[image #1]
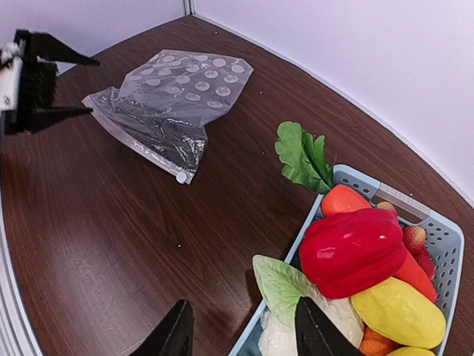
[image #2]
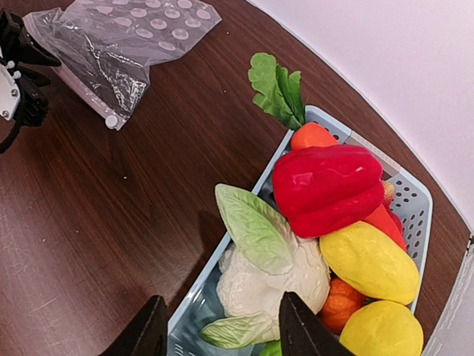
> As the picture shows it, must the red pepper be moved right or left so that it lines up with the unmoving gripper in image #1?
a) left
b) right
a
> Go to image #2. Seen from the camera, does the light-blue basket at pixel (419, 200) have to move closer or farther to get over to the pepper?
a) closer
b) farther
a
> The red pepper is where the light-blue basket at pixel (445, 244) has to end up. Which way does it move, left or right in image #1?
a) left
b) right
a
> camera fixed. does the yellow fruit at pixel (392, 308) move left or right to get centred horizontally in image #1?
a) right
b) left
b
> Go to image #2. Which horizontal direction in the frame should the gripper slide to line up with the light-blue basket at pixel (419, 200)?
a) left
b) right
b
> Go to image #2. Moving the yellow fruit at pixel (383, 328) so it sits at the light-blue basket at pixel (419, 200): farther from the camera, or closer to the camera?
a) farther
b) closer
a
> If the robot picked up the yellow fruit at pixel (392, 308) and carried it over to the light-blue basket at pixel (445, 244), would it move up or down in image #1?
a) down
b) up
b
